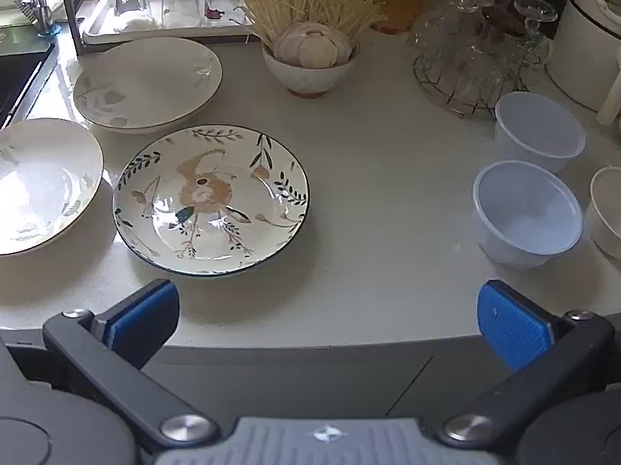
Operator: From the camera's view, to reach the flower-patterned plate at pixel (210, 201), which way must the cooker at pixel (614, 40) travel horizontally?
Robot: Left
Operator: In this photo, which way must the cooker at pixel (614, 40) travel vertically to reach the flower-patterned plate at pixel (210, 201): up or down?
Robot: Down
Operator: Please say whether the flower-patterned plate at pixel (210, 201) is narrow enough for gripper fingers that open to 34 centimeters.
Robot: Yep
